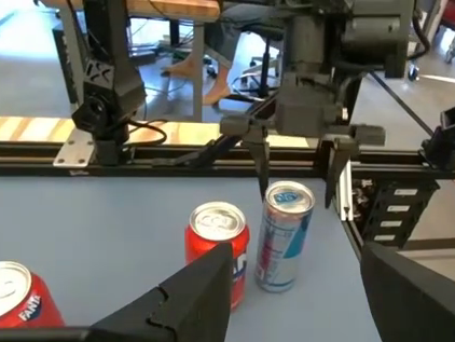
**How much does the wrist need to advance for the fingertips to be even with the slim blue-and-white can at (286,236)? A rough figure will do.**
24 cm along the approach axis.

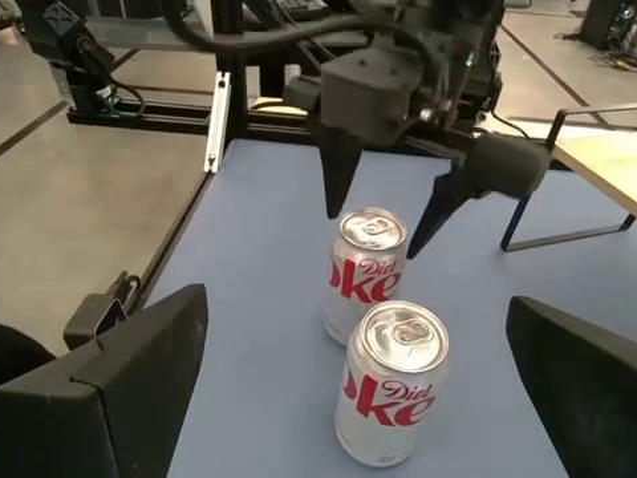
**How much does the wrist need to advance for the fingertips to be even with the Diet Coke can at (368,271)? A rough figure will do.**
21 cm along the approach axis.

